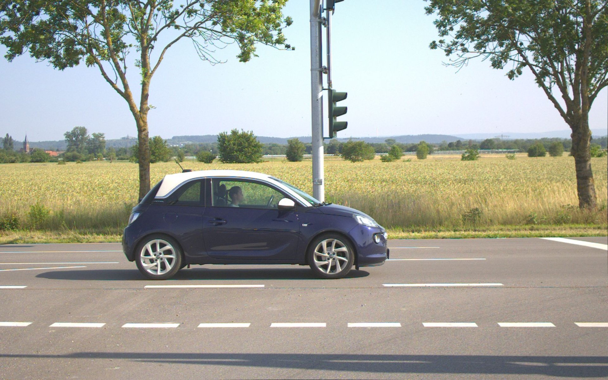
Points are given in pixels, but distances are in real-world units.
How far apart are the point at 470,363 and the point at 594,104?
26439mm

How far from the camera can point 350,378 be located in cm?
764

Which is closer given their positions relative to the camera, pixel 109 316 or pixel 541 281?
pixel 109 316

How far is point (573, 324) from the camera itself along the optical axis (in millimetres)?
10206

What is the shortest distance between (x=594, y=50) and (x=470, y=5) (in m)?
5.56

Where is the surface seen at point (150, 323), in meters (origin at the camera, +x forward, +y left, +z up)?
(10.46, 1.46, -1.31)

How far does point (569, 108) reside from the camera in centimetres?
3494

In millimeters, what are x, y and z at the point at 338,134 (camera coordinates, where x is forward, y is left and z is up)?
(25885, -858, 1236)

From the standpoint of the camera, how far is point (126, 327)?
10213 mm

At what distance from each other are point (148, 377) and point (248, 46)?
2803 cm

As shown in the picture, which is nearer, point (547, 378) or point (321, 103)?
point (547, 378)

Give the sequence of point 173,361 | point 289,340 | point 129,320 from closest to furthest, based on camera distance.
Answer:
point 173,361 → point 289,340 → point 129,320

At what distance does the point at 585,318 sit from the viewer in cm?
1060

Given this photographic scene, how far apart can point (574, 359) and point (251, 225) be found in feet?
22.2

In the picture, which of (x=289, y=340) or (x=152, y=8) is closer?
(x=289, y=340)

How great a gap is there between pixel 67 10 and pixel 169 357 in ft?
99.0

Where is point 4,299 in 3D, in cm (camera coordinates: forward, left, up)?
(1236, 339, -128)

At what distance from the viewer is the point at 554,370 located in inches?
313

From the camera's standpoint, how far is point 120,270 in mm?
14497

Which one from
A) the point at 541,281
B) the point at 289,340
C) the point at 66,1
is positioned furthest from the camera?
the point at 66,1

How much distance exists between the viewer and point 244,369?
26.3 feet

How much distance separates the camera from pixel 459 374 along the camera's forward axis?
786 cm

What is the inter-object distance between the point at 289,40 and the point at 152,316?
25736 millimetres
